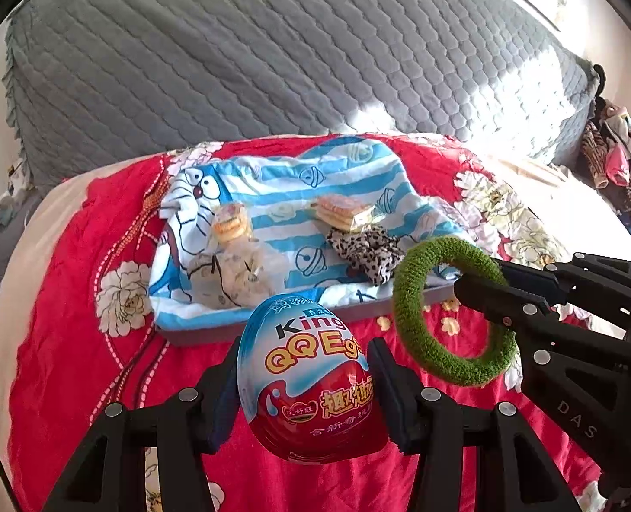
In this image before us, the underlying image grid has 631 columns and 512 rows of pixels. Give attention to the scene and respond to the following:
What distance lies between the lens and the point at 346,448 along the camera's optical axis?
0.266 ft

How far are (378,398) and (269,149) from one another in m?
0.457

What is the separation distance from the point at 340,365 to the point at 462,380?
8.2cm

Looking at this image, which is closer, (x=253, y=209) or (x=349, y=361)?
(x=349, y=361)

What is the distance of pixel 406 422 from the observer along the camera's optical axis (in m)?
0.064

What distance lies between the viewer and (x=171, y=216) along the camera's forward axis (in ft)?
0.875

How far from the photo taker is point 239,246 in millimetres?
236

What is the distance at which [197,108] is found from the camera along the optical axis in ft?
1.482

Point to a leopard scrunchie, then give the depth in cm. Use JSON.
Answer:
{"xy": [366, 252], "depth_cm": 26.2}

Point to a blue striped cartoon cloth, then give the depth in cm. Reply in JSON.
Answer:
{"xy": [282, 185], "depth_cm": 36.9}

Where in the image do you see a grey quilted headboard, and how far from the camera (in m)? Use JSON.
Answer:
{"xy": [230, 64], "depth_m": 0.410}

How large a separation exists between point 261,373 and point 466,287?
0.117 metres

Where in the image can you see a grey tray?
(386,308)

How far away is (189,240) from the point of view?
0.271m

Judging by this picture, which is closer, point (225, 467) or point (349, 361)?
point (349, 361)

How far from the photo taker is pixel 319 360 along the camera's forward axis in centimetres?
8.5

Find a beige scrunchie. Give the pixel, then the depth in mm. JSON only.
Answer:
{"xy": [235, 275], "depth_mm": 212}

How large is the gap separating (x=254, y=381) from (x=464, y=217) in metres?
0.384

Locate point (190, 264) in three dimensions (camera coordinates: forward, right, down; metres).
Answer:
(0.257, -0.130, 0.007)

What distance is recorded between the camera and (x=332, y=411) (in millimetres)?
77

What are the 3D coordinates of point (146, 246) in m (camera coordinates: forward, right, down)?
(0.284, -0.209, -0.015)

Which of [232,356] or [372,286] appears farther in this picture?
[372,286]
